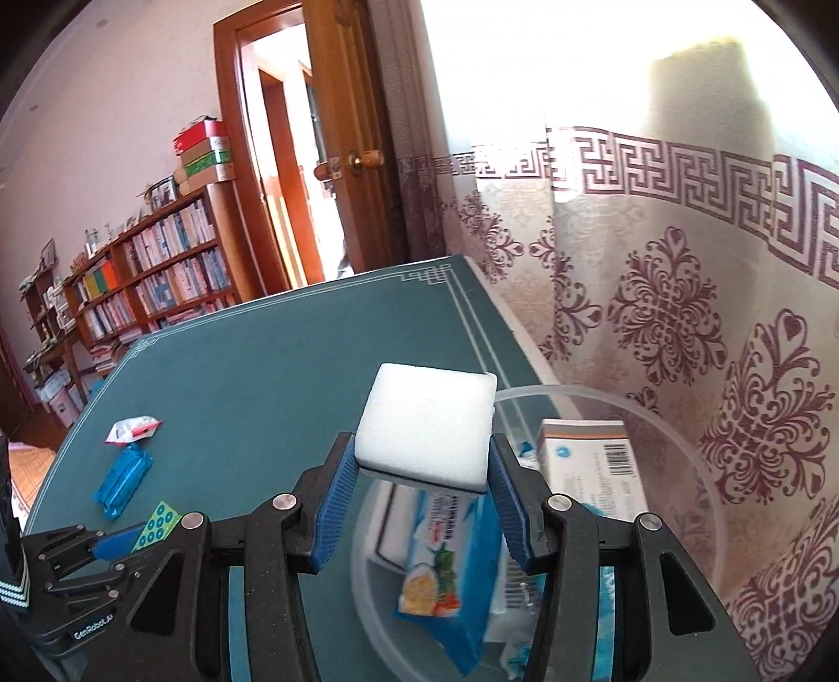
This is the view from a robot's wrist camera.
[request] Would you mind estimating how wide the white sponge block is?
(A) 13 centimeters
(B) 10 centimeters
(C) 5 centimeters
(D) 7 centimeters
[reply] C
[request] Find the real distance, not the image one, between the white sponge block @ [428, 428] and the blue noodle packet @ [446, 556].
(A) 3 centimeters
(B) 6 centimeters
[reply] B
